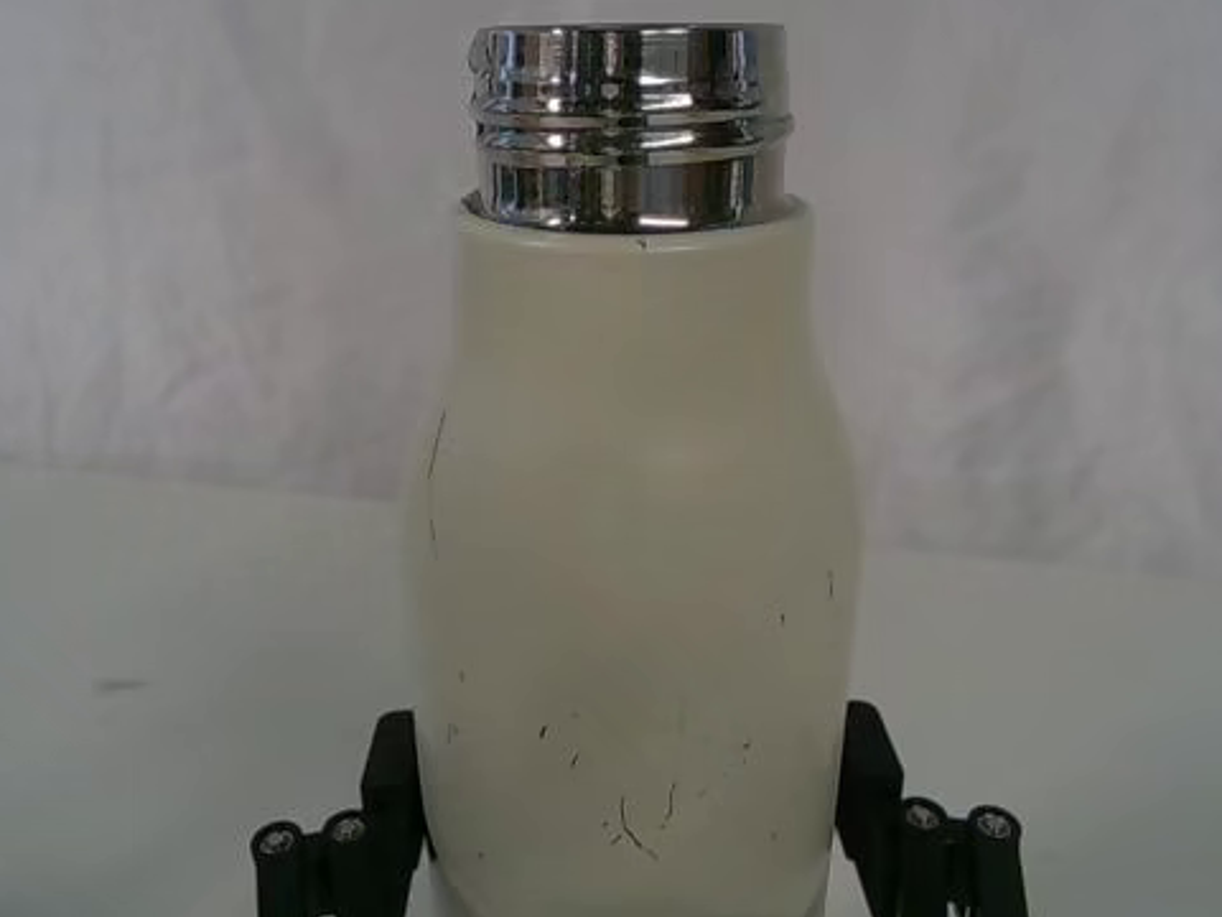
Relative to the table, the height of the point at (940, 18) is 22cm.
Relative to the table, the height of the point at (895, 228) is 13cm.
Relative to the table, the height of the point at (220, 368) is 5cm.
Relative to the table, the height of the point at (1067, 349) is 8cm.
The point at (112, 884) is 0cm above the table.
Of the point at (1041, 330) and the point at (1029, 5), the point at (1041, 330) is lower.
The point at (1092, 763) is 0cm above the table.
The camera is 22cm above the table.
